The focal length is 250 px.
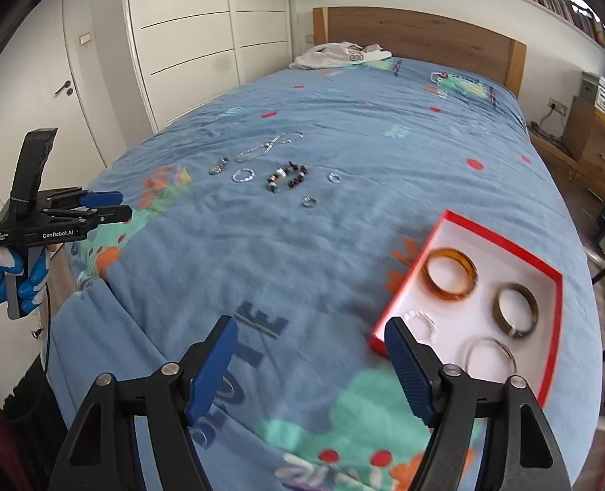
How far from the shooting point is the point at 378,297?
25.4 centimetres

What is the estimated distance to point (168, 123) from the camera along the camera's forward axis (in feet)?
3.69

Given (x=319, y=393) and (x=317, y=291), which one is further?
(x=317, y=291)

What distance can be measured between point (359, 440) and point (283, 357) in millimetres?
110

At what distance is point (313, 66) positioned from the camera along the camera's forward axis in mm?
1190

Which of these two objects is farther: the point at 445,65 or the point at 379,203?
the point at 445,65

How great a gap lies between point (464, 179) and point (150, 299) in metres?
0.56

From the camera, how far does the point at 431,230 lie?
308 millimetres

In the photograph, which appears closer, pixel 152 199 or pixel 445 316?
pixel 445 316

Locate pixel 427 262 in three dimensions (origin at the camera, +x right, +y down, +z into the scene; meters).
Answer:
(0.148, 0.019, 0.270)

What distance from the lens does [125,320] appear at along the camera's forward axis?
26.7 cm

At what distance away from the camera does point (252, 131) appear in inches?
21.73

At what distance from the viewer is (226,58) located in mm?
1222

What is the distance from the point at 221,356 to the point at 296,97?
0.84 meters

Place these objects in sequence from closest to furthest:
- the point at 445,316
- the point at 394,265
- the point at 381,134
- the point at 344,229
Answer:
the point at 445,316
the point at 394,265
the point at 344,229
the point at 381,134

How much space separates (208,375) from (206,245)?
0.28 m

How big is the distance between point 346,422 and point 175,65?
5.168 feet

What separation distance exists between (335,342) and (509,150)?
750 millimetres

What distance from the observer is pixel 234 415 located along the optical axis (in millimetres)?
192

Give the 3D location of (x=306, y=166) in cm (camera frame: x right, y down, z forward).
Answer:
(0.6, -14.1, 42.6)

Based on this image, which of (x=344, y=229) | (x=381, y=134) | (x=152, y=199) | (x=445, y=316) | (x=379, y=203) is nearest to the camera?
(x=445, y=316)

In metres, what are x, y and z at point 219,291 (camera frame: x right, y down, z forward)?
(-0.098, 0.054, 0.281)

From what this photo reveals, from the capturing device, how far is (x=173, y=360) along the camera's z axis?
232 mm
